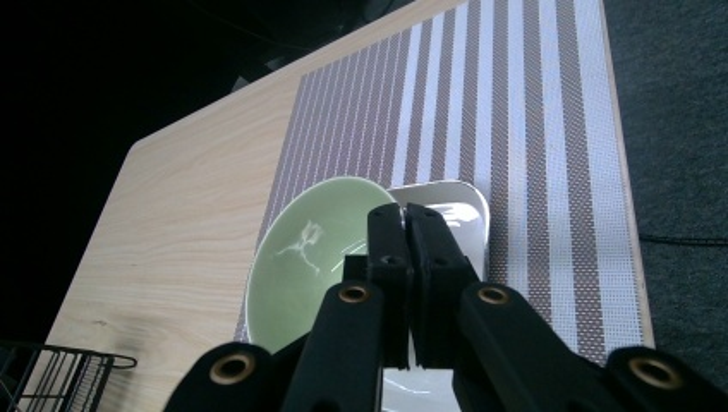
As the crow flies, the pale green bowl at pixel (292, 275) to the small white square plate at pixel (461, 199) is 12.4 centimeters.
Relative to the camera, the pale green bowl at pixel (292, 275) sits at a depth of 25.6 centimeters.
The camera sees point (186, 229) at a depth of 47.3 centimeters.
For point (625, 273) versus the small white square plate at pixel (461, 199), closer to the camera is point (625, 273).
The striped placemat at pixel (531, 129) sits 24.4 centimeters from the camera.
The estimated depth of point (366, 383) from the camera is 5.0 centimeters.
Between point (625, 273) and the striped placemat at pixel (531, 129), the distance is 10.5 centimeters.
